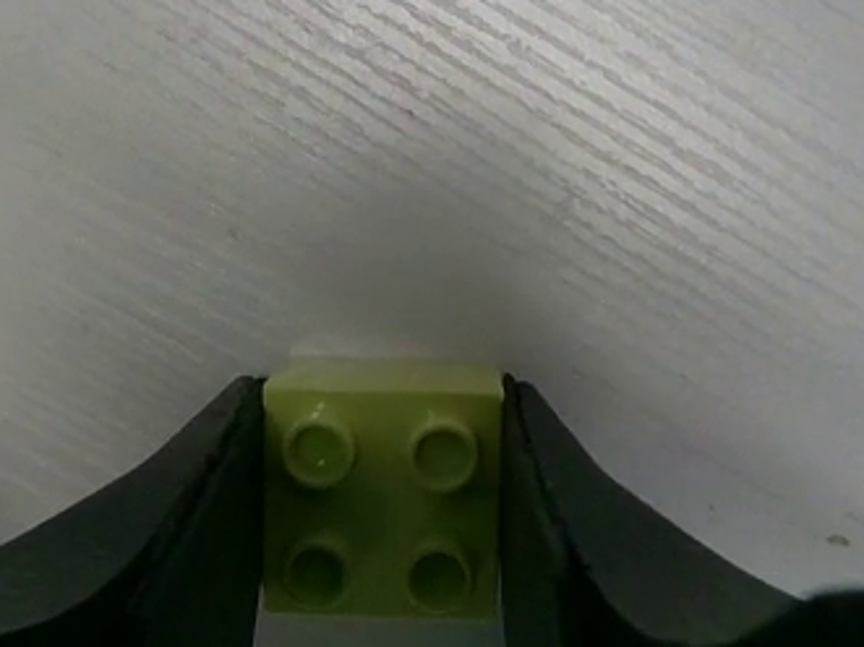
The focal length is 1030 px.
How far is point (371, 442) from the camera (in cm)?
13.4
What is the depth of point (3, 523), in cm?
15.5
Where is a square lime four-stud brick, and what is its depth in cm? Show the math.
Pixel: (382, 510)
Opposite edges: (383, 363), (383, 614)
Apparent span = 614 - 363 = 251 px
Real span: about 3.4 cm
Depth = focal length * real span / apparent span = 1030 * 3.4 / 251 = 14.0 cm
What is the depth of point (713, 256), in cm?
14.9
